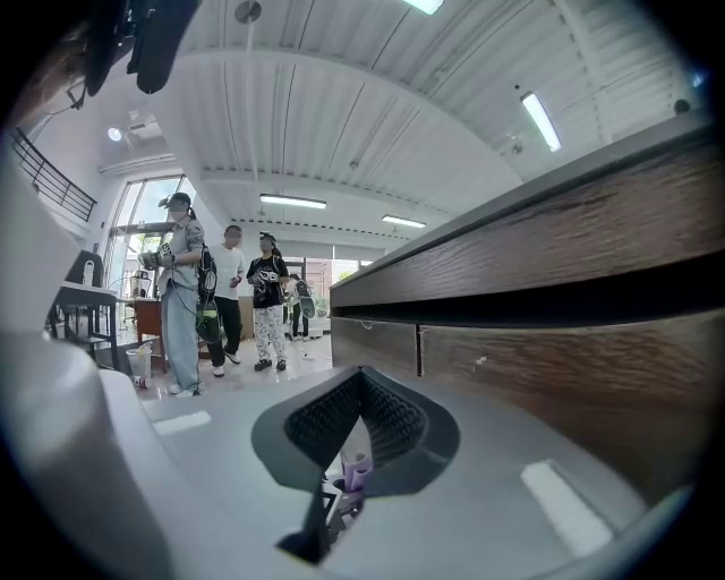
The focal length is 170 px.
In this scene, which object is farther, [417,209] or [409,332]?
[417,209]

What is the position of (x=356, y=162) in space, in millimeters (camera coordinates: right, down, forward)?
(-93, -1903, 2360)

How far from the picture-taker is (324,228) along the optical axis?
4605 millimetres

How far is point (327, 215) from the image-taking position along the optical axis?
398.0 centimetres

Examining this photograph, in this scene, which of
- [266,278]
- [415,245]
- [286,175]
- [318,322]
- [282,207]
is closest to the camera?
[415,245]

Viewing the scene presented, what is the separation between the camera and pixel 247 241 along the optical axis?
12.695 ft

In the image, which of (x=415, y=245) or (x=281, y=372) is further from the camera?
(x=281, y=372)

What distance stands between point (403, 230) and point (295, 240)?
3130mm

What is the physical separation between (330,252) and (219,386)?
13.391 feet

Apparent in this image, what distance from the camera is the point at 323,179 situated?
269.7 centimetres

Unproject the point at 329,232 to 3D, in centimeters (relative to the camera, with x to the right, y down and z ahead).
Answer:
(-93.1, -144.3, 466.3)

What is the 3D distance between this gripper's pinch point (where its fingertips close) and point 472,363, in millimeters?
101

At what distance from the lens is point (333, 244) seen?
15.902 ft

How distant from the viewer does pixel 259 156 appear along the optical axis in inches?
78.51

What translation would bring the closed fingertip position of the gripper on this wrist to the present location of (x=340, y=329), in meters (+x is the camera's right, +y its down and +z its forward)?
(-0.050, 0.065, 0.333)

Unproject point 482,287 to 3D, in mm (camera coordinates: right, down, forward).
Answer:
(93, 2, 118)

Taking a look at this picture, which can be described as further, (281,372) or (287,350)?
(287,350)

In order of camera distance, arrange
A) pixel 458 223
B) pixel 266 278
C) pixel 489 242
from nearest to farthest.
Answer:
1. pixel 489 242
2. pixel 458 223
3. pixel 266 278

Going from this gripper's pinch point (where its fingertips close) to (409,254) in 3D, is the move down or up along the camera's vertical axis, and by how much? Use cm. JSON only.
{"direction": "up", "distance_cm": 8.8}

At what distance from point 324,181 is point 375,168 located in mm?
911

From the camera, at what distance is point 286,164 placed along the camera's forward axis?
225.6cm

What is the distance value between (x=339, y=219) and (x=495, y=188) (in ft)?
11.962

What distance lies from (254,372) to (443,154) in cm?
391.6

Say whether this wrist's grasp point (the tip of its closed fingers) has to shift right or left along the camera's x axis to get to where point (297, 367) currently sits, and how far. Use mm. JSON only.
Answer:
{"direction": "left", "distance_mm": 776}

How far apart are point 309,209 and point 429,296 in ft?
13.339

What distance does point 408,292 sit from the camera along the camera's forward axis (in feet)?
0.662

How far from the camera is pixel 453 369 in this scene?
0.138 m
